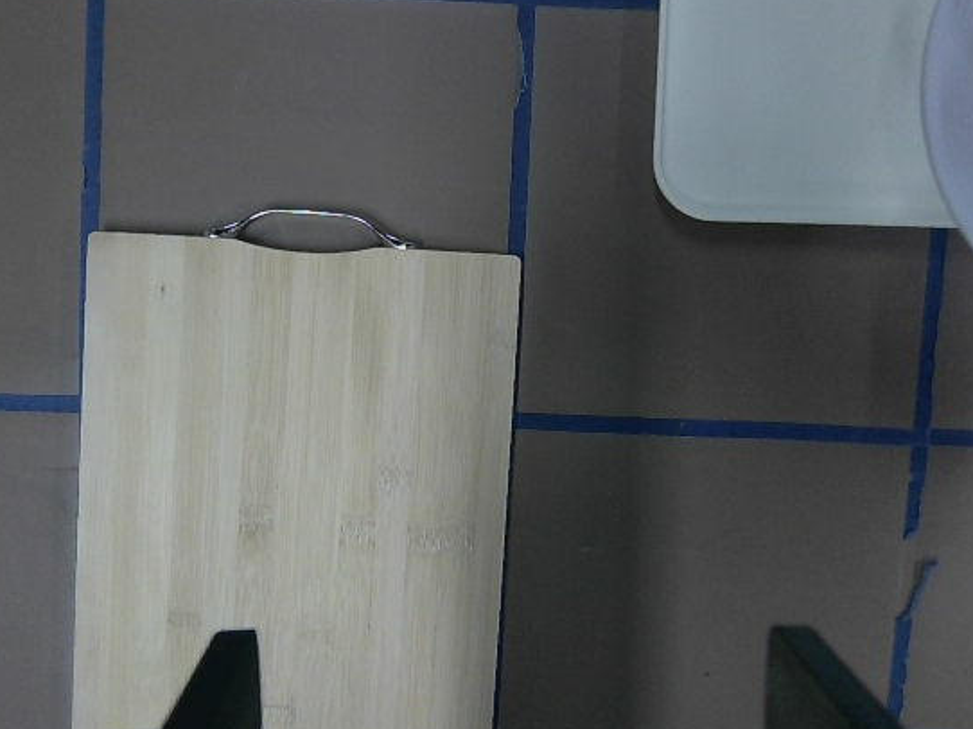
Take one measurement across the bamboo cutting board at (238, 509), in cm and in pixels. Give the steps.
Physical size ~ 24.3 cm
Endpoints: (80, 502), (505, 523)
Size in the image = sqrt((505 - 80)**2 + (523 - 502)**2) = 426 px
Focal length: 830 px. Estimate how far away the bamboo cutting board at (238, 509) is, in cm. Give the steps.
Distance from the camera = focal length * physical size / size in the image = 830 * 24.3 / 426 = 47.3 cm
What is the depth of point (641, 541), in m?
0.487
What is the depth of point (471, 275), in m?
0.470
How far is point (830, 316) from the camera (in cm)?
47.8
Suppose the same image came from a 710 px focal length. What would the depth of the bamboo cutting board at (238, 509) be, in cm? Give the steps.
Distance from the camera = focal length * physical size / size in the image = 710 * 24.3 / 426 = 40.5 cm
